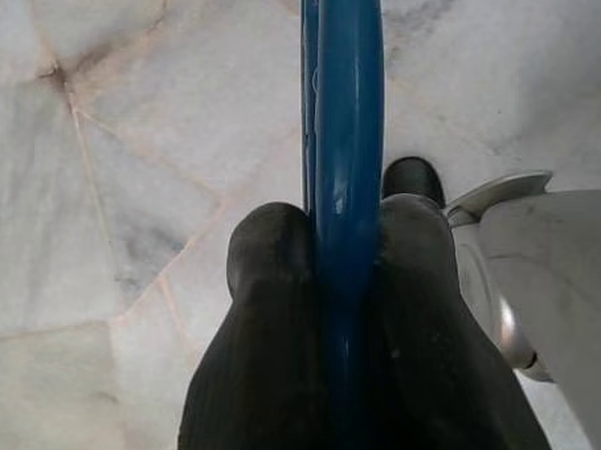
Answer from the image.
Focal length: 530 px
Along the camera's viewing axis, the spot at pixel 183,351 is 0.66 metres out.
Measured point to point, the spot at pixel 180,162 and the spot at pixel 583,84 are 0.46 metres apart.
Of the spot at pixel 526,70 and the spot at pixel 326,299, the one farther from the camera is the spot at pixel 526,70.
